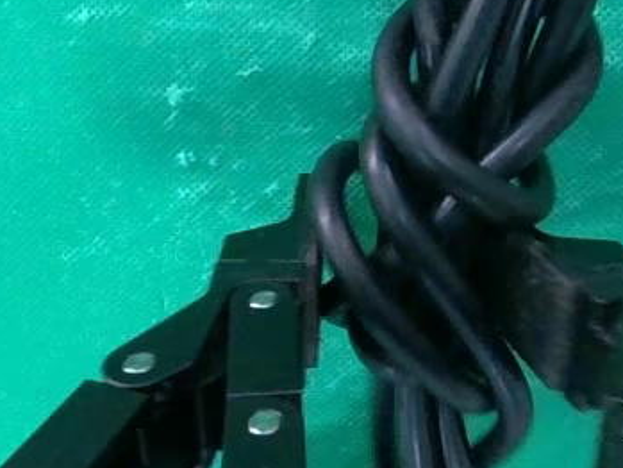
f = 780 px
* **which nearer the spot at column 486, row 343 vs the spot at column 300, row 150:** the spot at column 486, row 343
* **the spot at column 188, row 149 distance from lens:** 18.9cm
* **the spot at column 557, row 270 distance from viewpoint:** 13.2cm
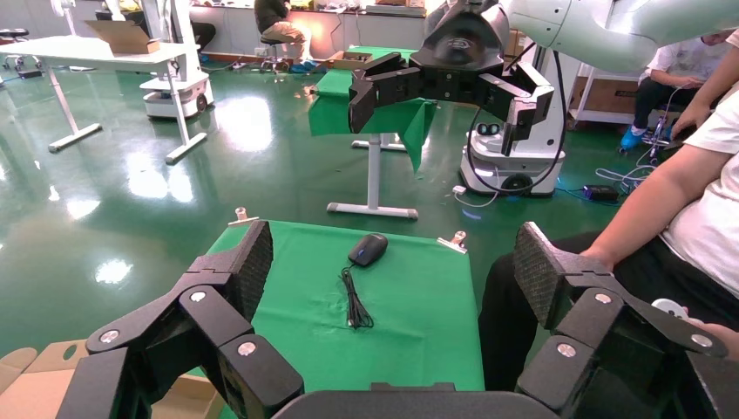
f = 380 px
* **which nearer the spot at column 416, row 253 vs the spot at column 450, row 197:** the spot at column 416, row 253
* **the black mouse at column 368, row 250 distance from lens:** 83.5cm
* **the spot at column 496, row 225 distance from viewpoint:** 213.2cm
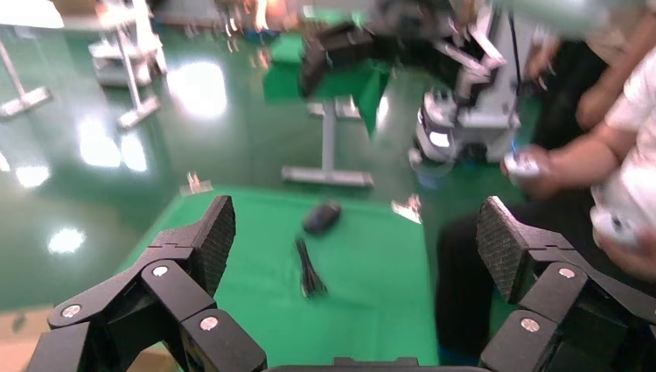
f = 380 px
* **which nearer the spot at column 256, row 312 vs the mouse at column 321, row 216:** the spot at column 256, row 312
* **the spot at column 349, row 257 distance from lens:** 72.7cm
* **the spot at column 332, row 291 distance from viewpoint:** 66.3cm
